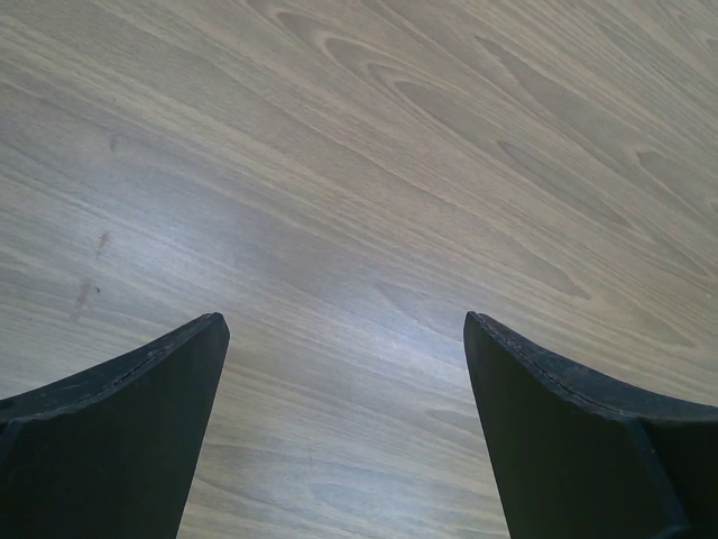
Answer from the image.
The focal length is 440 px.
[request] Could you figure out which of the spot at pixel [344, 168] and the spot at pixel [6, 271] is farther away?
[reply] the spot at pixel [344, 168]
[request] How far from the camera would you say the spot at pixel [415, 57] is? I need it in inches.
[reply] about 13.0 inches
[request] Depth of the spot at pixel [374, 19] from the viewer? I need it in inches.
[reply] about 12.6 inches
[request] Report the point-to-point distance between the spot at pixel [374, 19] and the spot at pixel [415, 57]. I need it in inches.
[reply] about 1.6 inches
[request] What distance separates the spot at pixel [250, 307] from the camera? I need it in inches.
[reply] about 10.7 inches
